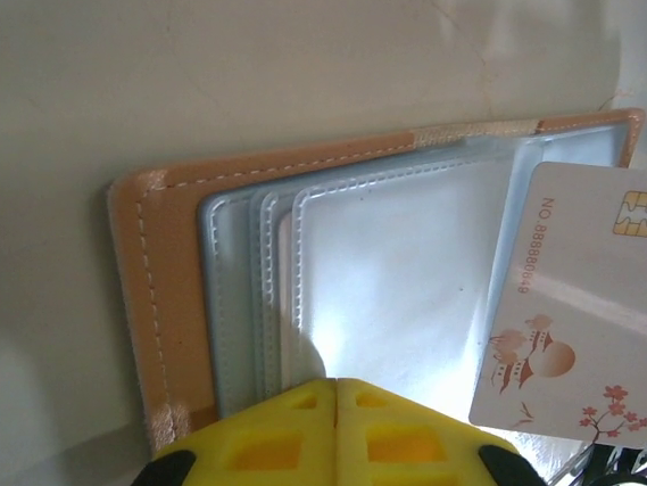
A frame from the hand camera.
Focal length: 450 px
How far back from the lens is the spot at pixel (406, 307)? 10.0 centimeters
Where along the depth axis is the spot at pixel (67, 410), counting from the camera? 7.5 centimeters
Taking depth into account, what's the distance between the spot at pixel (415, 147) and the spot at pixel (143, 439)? 8.0 centimeters
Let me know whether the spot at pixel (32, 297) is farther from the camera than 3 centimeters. Yes
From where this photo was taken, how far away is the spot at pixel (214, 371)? 8.2 centimeters
